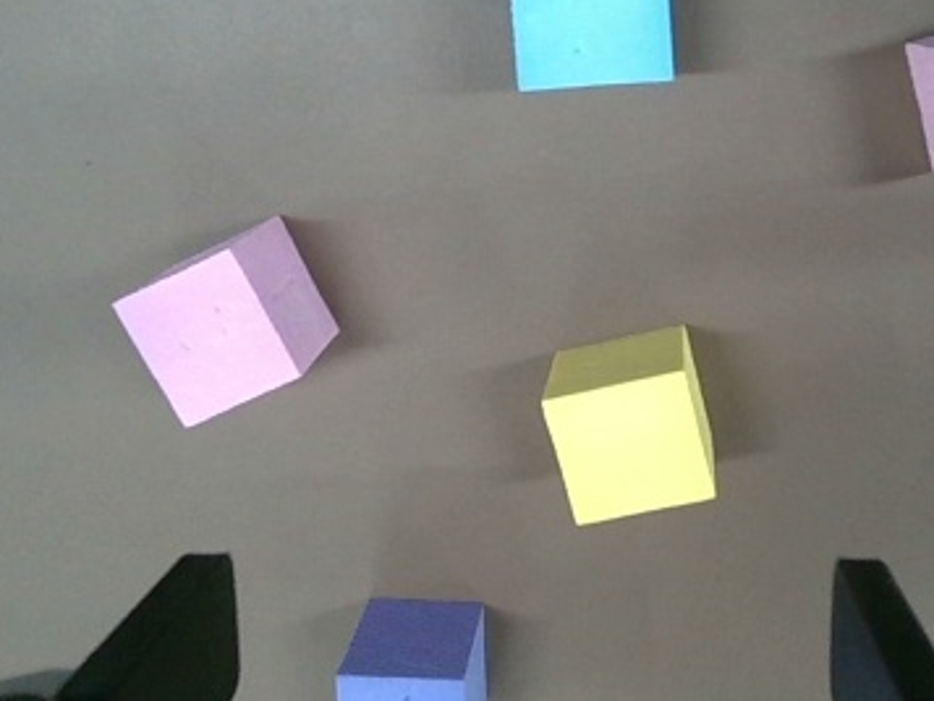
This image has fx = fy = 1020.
Input: Keeping the yellow block near (621, 398) visible while masking the pink block near (231, 325), from which side of the image should a card slide in: left or right?
A. left
B. right
Output: A
Input: If the gripper drifted off the pink block near (231, 325) and ended up over the yellow block near (621, 398), which way did it drift, left or right?
A. right
B. left
Output: A
